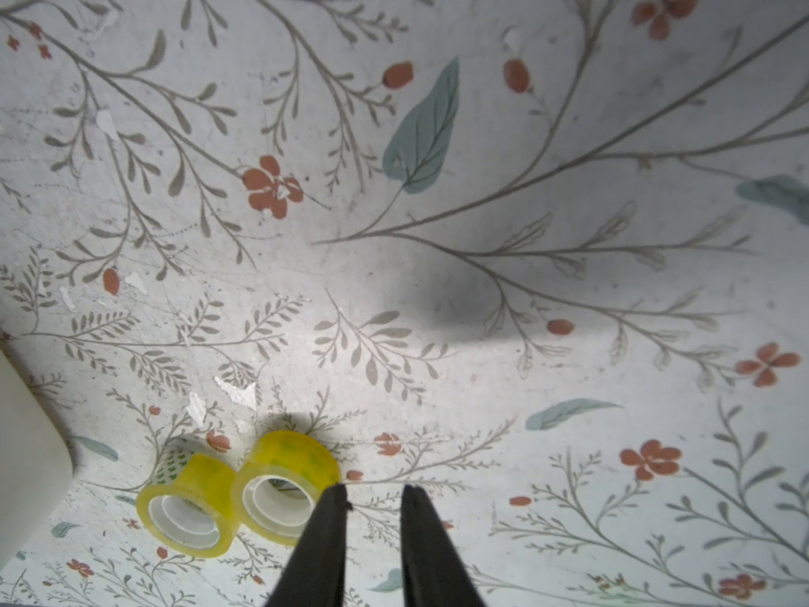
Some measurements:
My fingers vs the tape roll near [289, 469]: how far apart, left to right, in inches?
1.5 inches to the left
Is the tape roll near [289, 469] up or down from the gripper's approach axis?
down
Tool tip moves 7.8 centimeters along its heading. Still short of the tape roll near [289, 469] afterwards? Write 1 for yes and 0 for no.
0
